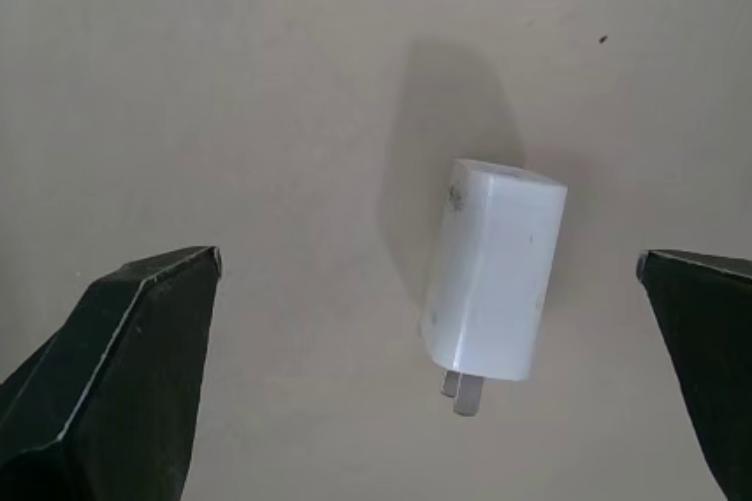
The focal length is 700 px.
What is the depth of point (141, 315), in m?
0.07
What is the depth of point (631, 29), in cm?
19.1
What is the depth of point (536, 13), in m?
0.19
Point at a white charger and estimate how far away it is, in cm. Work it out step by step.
Position in the image: (501, 217)
Opposite edges: (431, 280), (543, 302)
Apparent span = √((543 - 431)² + (302 - 280)²) = 114 px
Real span ≈ 2.8 cm
Depth = focal length · real span / apparent span = 700 · 2.8 / 114 = 17.2 cm
